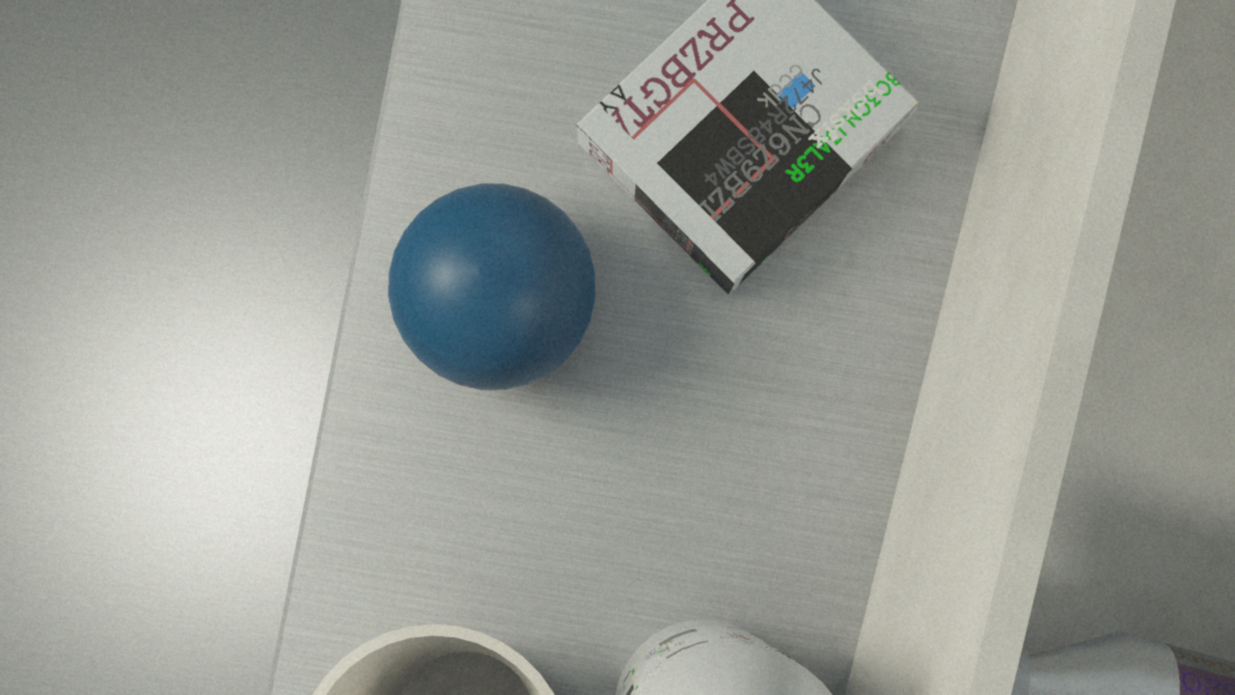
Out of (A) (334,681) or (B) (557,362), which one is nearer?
(A) (334,681)

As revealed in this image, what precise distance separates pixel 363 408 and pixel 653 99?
0.469ft

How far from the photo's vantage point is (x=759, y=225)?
538mm

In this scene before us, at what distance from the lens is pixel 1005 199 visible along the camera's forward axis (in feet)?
1.637

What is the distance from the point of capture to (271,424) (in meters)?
1.252

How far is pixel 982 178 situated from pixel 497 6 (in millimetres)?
178

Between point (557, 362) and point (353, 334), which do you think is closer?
point (557, 362)

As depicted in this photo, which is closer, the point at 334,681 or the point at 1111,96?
the point at 1111,96

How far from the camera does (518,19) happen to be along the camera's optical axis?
57.4cm

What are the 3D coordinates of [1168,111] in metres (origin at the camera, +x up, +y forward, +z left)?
(0.082, 0.569, -0.191)

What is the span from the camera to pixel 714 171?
53.9 cm

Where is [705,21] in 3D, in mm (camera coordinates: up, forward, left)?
(108, 545, -29)

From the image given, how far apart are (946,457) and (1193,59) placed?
0.189 metres

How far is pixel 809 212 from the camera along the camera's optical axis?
0.549 m

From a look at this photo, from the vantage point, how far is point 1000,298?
46.8 centimetres

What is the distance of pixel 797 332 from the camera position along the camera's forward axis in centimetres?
56.2

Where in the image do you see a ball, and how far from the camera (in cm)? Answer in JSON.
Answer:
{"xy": [491, 287], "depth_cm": 49.6}

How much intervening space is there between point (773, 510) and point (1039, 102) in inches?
6.36
